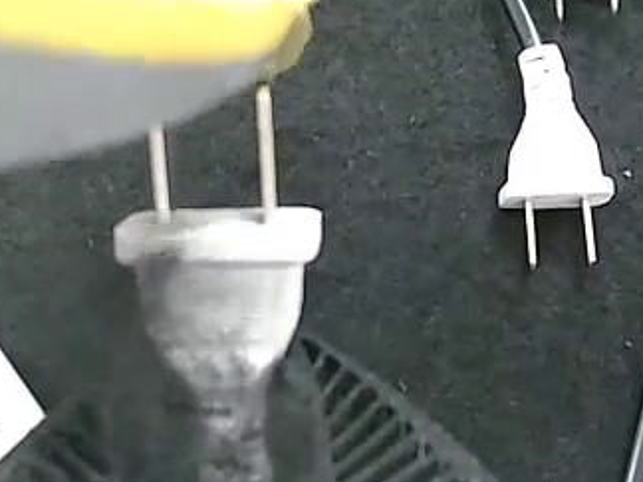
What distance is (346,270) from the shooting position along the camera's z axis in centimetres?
20.0

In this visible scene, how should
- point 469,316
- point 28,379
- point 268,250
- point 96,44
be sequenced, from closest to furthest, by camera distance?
point 96,44 → point 268,250 → point 28,379 → point 469,316

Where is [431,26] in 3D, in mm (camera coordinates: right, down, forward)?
(27, -53, 224)

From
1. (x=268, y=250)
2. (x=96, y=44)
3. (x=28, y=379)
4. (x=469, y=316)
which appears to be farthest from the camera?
(x=469, y=316)

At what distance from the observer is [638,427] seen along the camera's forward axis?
0.197 metres

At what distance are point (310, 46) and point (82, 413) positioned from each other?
0.129 meters

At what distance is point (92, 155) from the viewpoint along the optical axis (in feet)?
0.654

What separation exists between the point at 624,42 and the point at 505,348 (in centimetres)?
8.9

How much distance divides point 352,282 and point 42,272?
6.7 cm

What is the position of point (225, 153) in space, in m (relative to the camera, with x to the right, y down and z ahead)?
(-0.022, -0.020, 0.204)

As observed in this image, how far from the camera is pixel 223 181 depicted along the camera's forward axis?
20.2 cm

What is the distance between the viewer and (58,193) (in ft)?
0.640

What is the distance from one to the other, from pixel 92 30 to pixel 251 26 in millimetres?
27

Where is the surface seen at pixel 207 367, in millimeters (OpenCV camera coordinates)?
(-15, 16, 115)

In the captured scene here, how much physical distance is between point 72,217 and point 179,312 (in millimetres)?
87

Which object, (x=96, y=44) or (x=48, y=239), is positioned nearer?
(x=96, y=44)

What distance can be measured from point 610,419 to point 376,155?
0.078 metres

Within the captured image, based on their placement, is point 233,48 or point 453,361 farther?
point 453,361

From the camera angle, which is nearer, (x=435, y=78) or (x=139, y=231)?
(x=139, y=231)

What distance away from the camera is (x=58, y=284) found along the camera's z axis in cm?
18.8

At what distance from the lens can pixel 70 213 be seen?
19.4 cm

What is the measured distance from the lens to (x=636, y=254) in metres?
0.214

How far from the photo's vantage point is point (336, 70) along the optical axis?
0.216 metres
